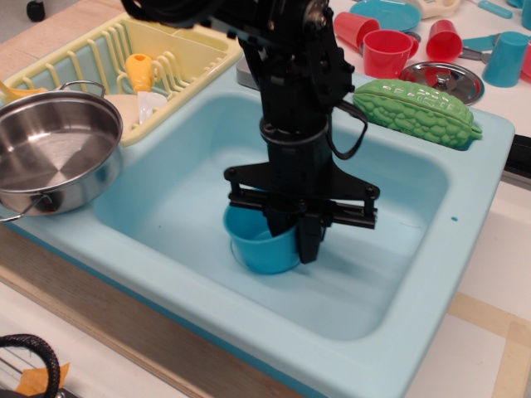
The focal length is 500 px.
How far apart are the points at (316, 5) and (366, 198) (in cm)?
12.1
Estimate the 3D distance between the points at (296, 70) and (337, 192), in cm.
8.2
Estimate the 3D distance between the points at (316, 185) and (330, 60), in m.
0.082
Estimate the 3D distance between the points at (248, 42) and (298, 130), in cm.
5.4
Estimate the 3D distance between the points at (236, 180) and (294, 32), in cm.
12.5
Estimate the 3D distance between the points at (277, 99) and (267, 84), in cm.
1.0
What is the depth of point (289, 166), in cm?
30.4
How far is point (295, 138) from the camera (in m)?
0.282
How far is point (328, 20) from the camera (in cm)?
24.0
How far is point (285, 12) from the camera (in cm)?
22.0
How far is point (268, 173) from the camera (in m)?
0.333
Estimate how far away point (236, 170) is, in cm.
33.9
